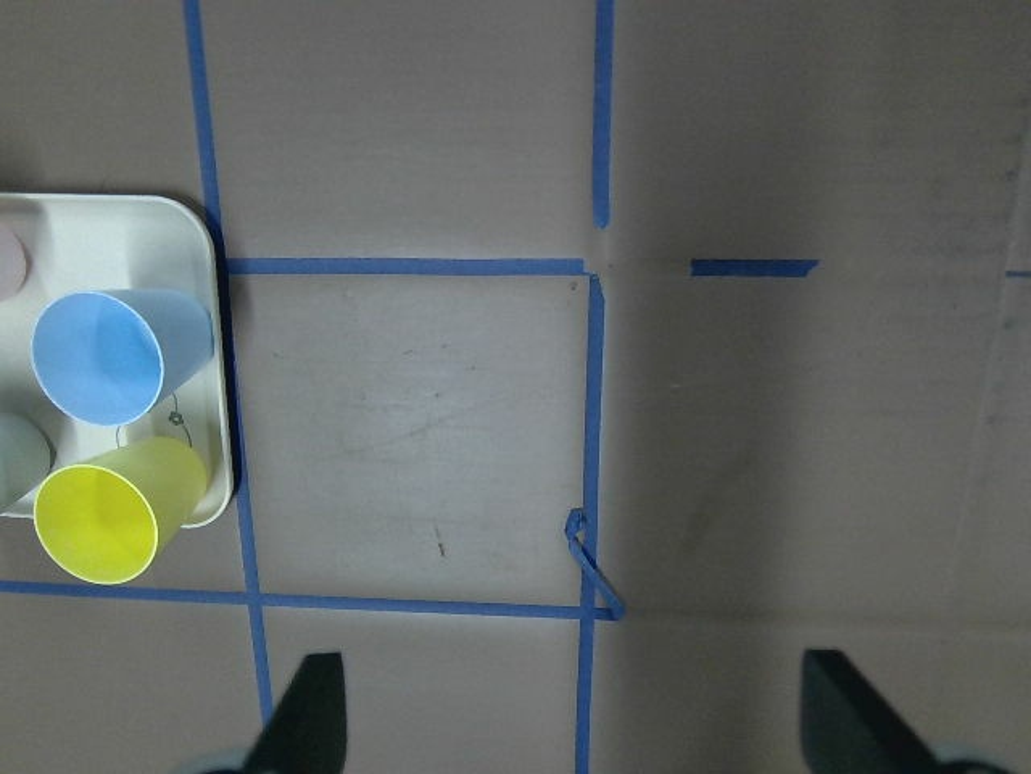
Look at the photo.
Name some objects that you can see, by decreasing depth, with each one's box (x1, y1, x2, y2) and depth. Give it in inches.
- yellow plastic cup: [34, 437, 208, 584]; 19.0 in
- white tray: [0, 194, 234, 527]; 18.8 in
- blue plastic cup: [31, 289, 213, 426]; 18.1 in

